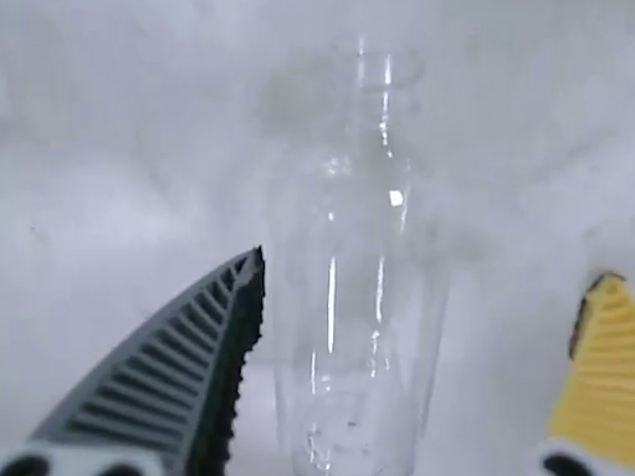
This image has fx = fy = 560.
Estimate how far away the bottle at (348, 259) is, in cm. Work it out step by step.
Real size ≈ 4.7 cm
Endpoints: (271, 259), (439, 259)
Size in pixels = 439 - 271 = 168 px
Distance from the camera = focal length × real size / size in pixels = 560 × 4.7 / 168 = 15.7 cm
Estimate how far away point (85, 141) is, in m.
0.144
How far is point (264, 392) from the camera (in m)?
0.181
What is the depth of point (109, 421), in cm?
8.1
